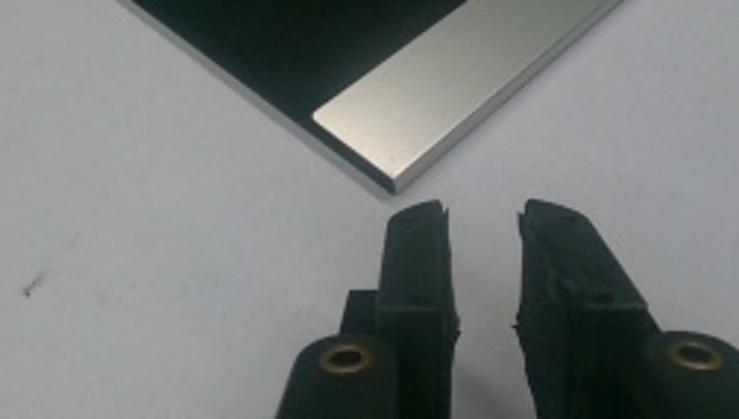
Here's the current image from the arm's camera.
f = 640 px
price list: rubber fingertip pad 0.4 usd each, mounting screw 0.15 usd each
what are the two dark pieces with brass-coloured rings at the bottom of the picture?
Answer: they look like the fingers of the gripper.
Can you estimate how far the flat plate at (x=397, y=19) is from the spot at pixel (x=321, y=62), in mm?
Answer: about 28 mm
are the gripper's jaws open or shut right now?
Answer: open
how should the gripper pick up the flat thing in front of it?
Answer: grip it gently by the edges so the smooth surface doesn't get scratched.
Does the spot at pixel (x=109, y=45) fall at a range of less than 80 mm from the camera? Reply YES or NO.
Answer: NO
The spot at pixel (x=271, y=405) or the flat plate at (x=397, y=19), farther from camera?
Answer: the flat plate at (x=397, y=19)
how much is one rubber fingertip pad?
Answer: 0.4 usd
